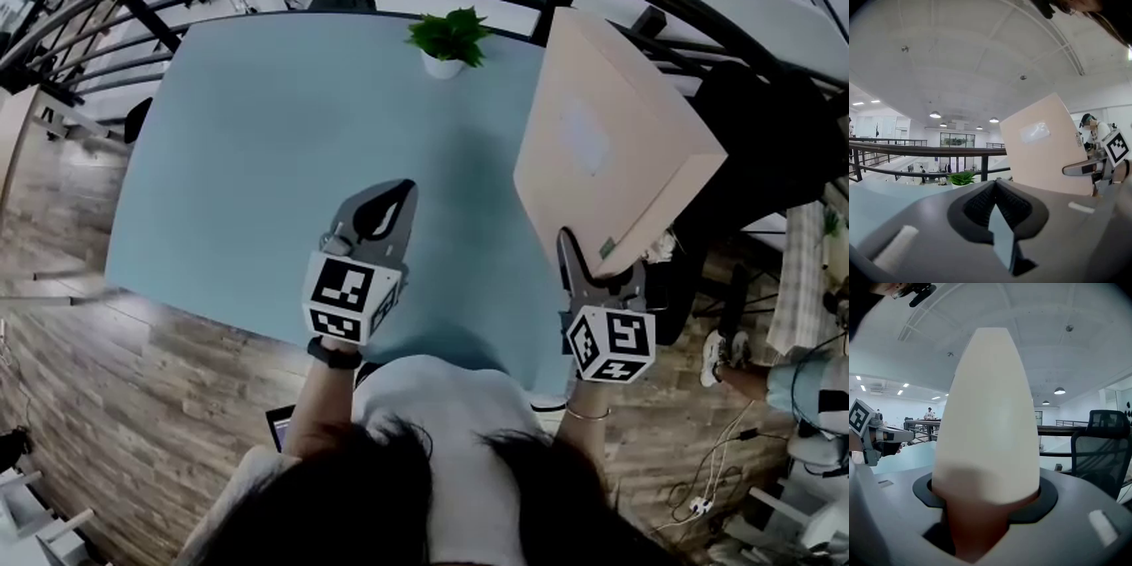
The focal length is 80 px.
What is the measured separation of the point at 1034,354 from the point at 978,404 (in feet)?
11.86

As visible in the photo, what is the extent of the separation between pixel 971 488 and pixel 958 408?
0.06 m

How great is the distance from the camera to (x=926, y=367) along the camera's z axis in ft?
5.94

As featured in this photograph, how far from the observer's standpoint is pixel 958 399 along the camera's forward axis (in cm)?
6.0

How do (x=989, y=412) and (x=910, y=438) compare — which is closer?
(x=989, y=412)

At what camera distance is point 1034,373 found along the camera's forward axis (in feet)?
10.56

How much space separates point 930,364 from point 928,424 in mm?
2172

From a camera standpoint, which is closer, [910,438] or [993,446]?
[993,446]

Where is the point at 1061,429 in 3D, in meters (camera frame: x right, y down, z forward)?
(0.538, 0.040, 0.531)

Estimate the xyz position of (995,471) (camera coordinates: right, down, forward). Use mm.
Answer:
(4, 31, 52)

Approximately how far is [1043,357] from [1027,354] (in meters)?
0.64

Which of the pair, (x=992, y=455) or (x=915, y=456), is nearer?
(x=992, y=455)

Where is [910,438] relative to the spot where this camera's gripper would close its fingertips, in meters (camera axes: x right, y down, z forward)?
(-0.198, -0.010, 0.057)

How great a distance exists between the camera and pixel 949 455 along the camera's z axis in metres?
0.05

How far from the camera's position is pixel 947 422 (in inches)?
2.23

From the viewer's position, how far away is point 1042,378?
3.38 metres

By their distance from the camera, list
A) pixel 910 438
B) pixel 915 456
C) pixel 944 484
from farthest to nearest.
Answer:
pixel 915 456
pixel 910 438
pixel 944 484

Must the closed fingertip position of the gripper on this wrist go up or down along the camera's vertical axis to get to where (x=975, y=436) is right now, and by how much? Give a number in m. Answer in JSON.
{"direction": "up", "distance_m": 0.040}

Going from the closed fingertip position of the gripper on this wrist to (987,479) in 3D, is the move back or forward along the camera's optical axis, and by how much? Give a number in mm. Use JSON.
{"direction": "back", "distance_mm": 57}

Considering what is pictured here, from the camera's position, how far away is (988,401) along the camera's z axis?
0.06m

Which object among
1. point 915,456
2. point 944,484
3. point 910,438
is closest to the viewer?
point 944,484

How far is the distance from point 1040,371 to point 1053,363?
27.91 inches

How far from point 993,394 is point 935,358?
127.47 inches

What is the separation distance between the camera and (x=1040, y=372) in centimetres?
305.8

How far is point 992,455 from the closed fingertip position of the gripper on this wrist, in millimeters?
63

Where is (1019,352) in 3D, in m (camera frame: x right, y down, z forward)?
(1.077, -2.496, 2.269)

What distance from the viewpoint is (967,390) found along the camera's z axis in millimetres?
62
